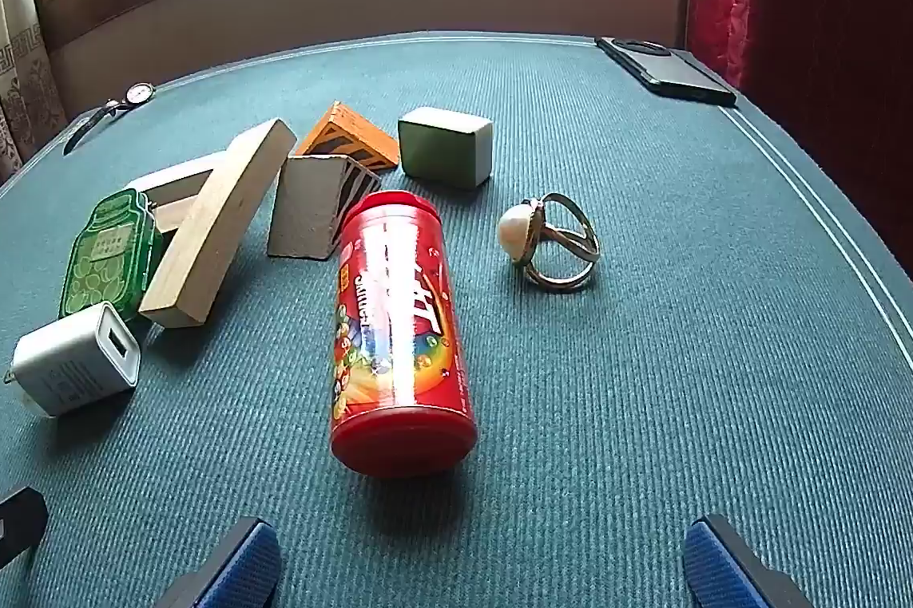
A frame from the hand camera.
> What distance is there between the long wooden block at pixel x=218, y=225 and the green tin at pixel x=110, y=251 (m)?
0.056 m
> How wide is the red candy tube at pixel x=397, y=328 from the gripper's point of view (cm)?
3.1 cm
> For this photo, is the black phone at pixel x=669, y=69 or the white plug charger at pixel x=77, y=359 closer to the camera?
the white plug charger
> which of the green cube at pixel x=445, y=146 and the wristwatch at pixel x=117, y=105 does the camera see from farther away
the wristwatch
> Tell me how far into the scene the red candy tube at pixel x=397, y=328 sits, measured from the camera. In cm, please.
11.8 cm
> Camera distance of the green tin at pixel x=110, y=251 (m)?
0.150 m
